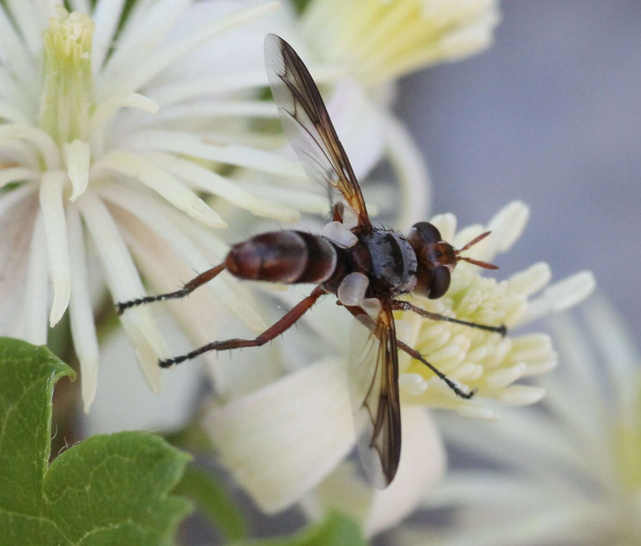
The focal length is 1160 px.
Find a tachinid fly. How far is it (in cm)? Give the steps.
Pixel: (341, 268)
Opposite edges: (268, 37), (393, 476)
Apparent size = √((393 - 268)² + (476 - 37)²) = 456 px
Actual size ≈ 1.7 cm
Depth = focal length × actual size / apparent size = 1160 × 1.7 / 456 = 4.3 cm
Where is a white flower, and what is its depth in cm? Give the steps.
Pixel: (317, 391)
Opposite edges: (237, 478), (586, 273)
Apparent size = √((586 - 237)² + (478 - 273)²) = 405 px
Actual size ≈ 1.5 cm
Depth = focal length × actual size / apparent size = 1160 × 1.5 / 405 = 4.3 cm
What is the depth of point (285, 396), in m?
0.043
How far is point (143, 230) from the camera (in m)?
0.043
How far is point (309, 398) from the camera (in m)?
0.044
